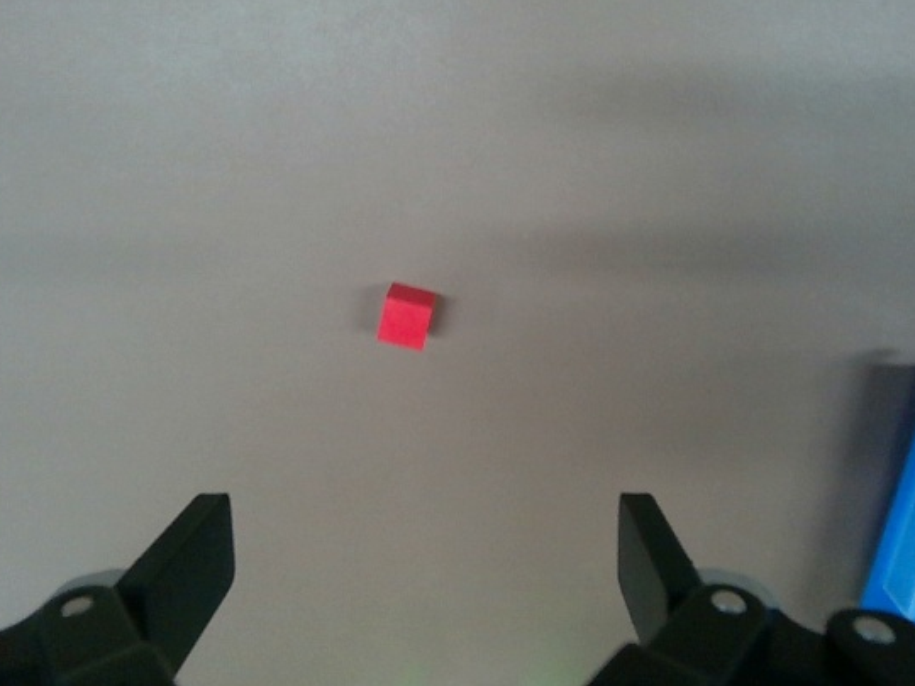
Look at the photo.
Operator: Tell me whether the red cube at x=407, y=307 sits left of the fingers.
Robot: yes
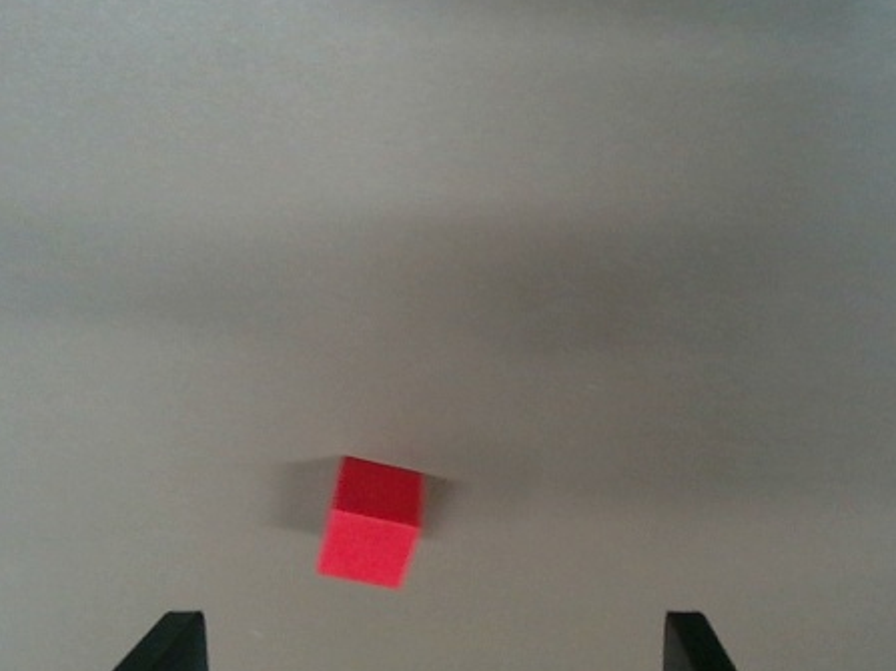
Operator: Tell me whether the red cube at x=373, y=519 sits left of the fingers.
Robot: yes
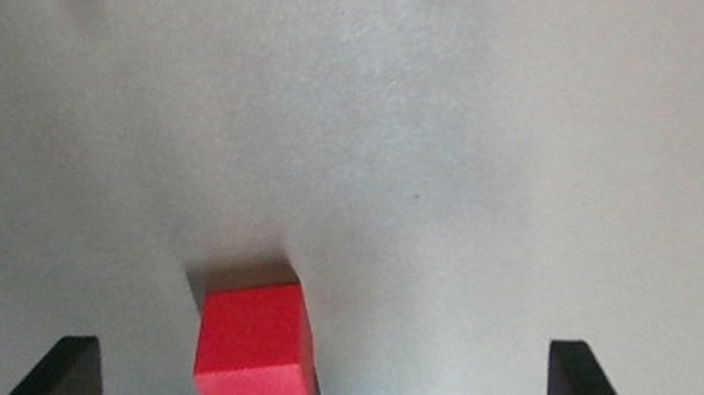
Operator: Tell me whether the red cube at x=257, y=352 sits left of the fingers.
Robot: yes
